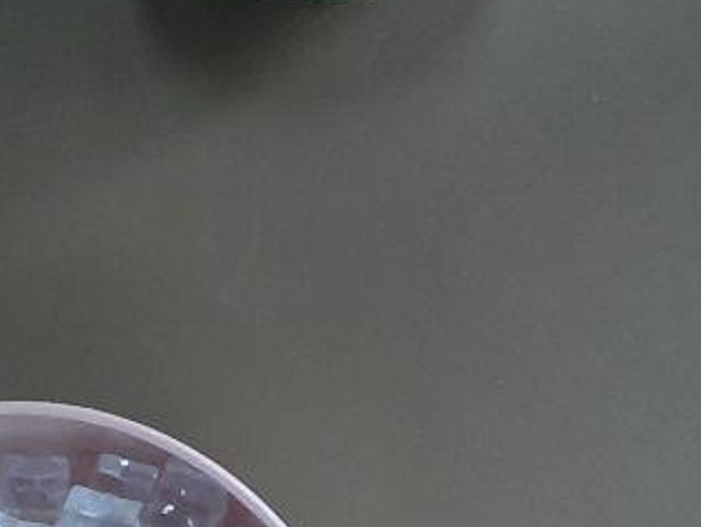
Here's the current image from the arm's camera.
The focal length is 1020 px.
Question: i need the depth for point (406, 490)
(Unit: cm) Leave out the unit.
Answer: 35.9

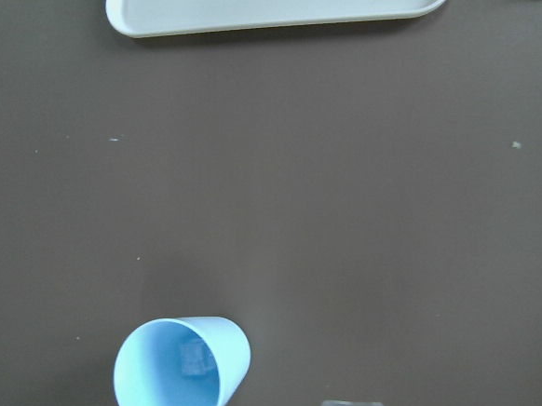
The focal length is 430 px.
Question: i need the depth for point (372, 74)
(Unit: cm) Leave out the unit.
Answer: 32.6

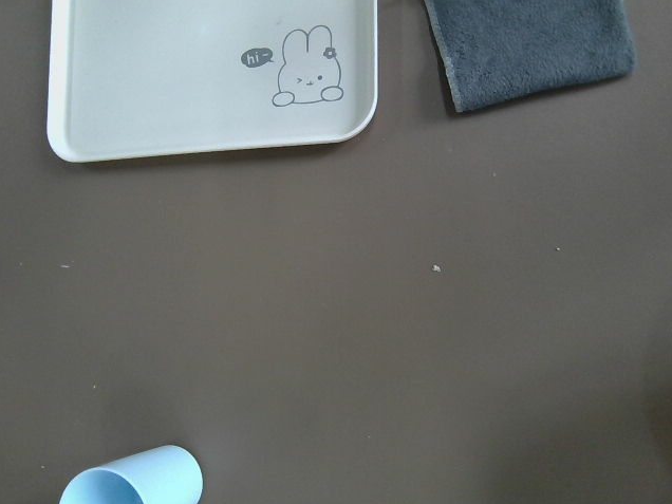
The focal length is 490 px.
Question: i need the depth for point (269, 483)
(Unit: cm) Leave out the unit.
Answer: 38.5

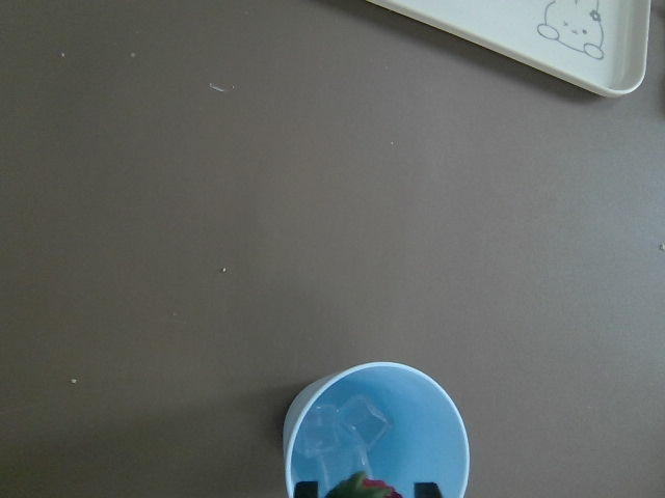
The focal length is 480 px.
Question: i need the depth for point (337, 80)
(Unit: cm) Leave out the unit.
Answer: 31.6

